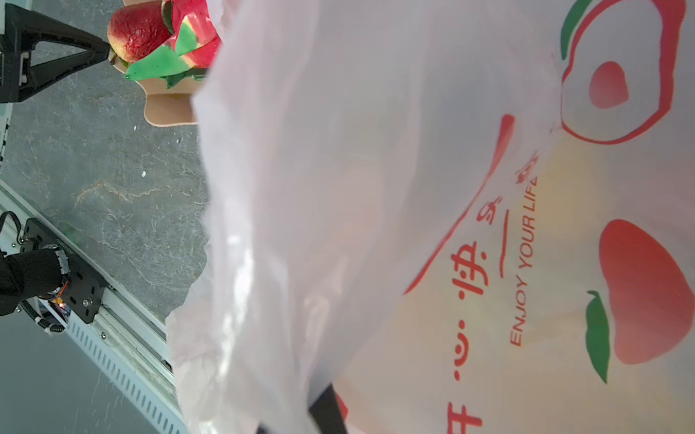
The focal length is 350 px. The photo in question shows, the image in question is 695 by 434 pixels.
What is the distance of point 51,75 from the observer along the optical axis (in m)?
0.24

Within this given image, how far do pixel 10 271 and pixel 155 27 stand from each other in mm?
365

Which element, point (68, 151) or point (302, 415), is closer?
point (302, 415)

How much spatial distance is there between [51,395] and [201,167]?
0.47m

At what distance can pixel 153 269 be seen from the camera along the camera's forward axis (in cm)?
43.5

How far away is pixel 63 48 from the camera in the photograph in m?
0.24

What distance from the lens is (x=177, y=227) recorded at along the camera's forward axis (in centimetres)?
41.4

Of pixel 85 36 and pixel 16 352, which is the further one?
pixel 16 352

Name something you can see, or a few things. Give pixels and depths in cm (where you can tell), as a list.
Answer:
- small red fruit (137,32): 30.4 cm
- pale pink plastic bag (458,150)

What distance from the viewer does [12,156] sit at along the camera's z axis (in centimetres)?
52.2

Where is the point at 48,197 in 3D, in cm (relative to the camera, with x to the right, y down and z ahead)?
(-48.0, -2.8, 49.7)

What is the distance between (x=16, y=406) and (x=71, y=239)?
1.098ft

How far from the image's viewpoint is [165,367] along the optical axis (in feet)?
1.46

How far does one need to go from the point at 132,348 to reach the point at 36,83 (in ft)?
1.16

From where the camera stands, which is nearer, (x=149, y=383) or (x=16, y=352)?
(x=149, y=383)

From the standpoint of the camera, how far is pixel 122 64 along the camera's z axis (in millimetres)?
322

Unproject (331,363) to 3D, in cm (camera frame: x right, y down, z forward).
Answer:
(-0.4, 3.0, 8.2)

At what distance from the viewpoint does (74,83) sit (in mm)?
454
